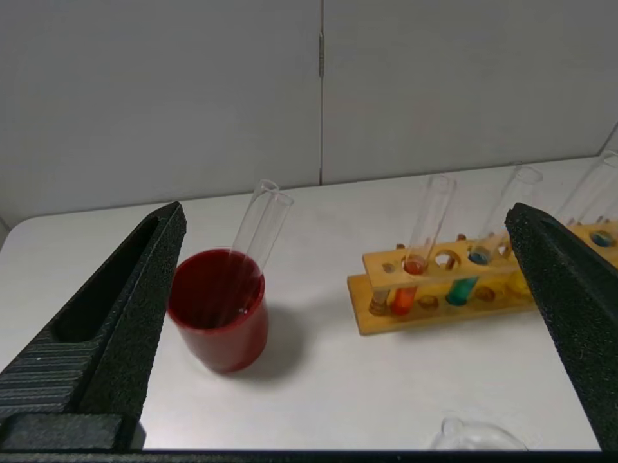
### What's the length of the vector from the red tube at (405, 297) to the spot at (556, 265)?
around 11.7in

### What's the length of the vector from the spot at (18, 239) to the spot at (600, 114)?
around 29.7in

### What's the length of the vector from the spot at (40, 169) to the spot at (482, 78)?
around 20.4in

### What's the length of the vector from the spot at (273, 397) to the spot at (351, 398)?
around 2.8in

### What's the camera depth reading for the red tube at (405, 297)?
around 15.3in

